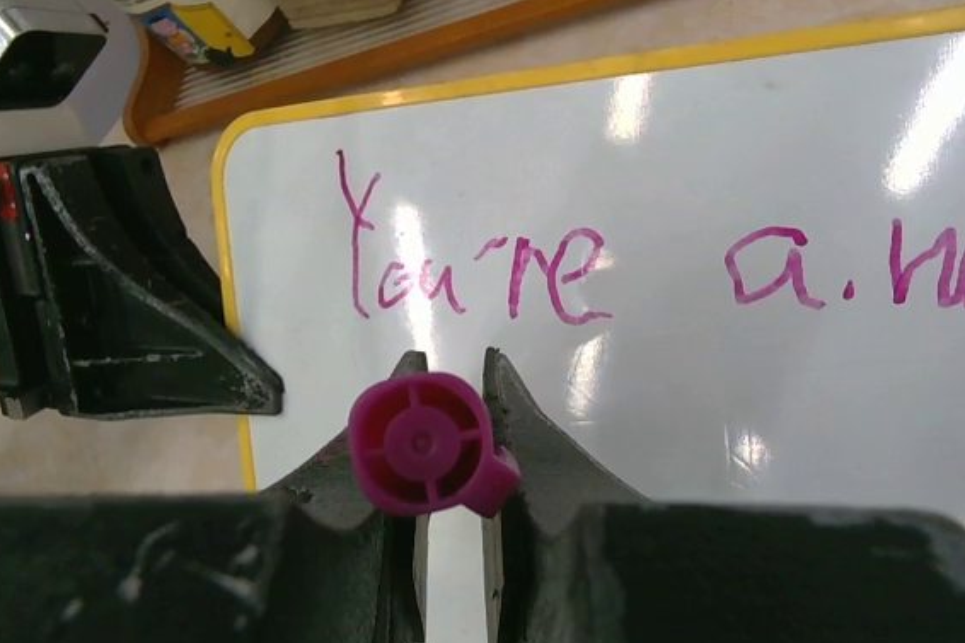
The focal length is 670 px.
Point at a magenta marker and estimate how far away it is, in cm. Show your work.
Pixel: (423, 447)
Edges: (349, 442), (496, 444)
Span in the image = sqrt((496 - 349)^2 + (444 - 442)^2) = 147 px
Physical span ≈ 1.7 cm
Depth = focal length * physical span / span in the image = 670 * 1.7 / 147 = 7.7 cm
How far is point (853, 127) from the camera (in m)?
0.16
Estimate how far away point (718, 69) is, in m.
0.18
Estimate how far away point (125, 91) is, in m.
0.65
